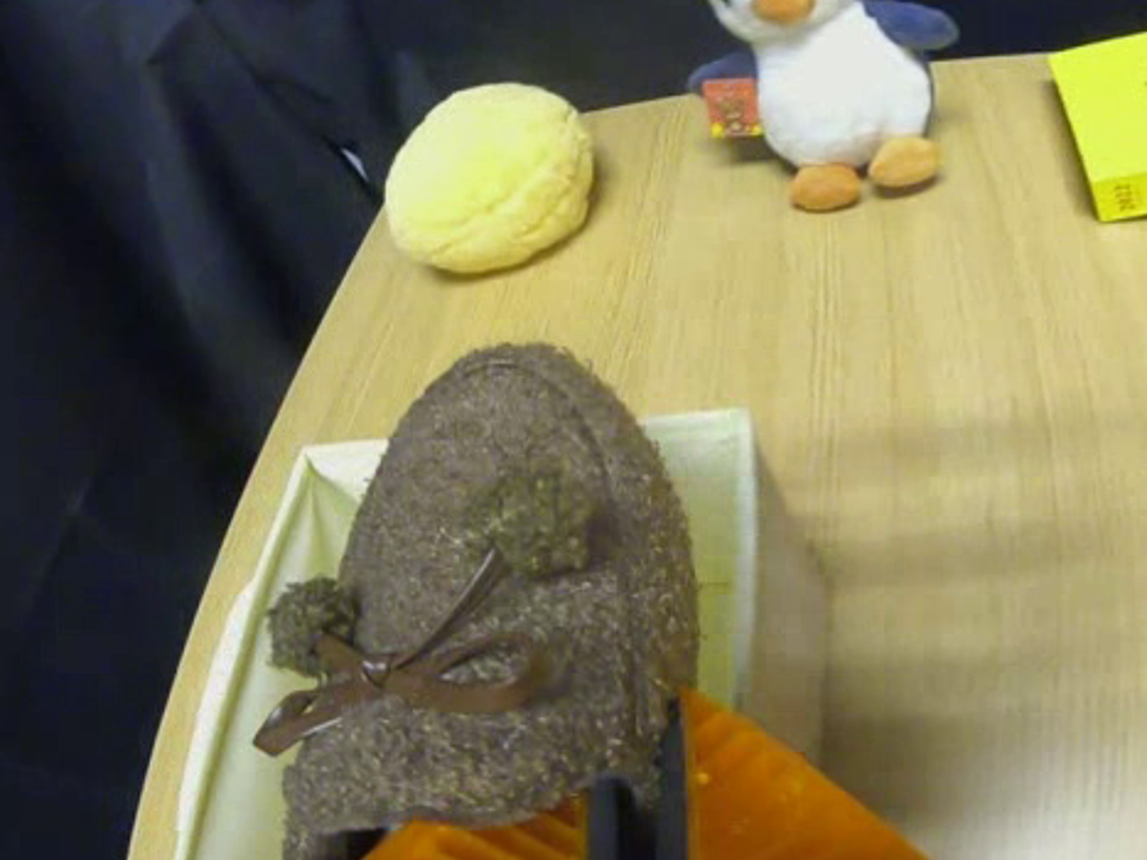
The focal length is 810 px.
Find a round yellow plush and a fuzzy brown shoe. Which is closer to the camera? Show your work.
Round yellow plush: at (482, 195), depth: about 54.6 cm
Fuzzy brown shoe: at (494, 637), depth: about 12.2 cm
Depths: 12.2 < 54.6
Answer: fuzzy brown shoe
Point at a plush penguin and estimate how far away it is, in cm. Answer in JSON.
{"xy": [843, 47], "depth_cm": 47.7}
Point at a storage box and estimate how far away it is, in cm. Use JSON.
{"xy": [757, 563], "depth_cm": 23.0}
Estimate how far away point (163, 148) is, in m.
0.831
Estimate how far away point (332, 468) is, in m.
0.332
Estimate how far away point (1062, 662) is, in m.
0.310
